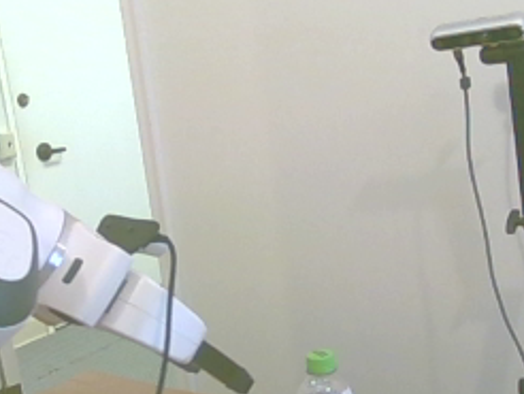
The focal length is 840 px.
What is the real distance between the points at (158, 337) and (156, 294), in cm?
3.2
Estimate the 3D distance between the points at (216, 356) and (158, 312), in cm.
10.1
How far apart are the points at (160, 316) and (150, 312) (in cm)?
0.9
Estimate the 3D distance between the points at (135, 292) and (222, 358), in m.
0.126
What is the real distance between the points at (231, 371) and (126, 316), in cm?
14.1
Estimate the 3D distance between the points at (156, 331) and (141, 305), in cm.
2.3
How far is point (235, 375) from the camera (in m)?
0.734
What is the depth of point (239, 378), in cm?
73.8
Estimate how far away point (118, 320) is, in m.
0.626
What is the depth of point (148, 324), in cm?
63.1
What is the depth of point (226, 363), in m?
0.724
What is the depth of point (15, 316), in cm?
56.2
